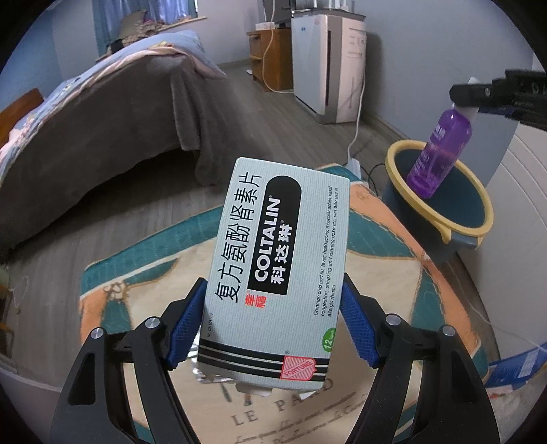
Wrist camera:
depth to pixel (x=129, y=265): 251 mm
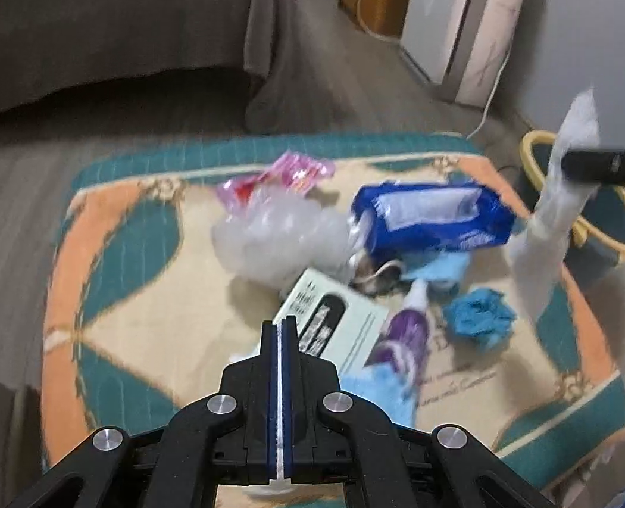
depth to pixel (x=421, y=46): 1121 mm
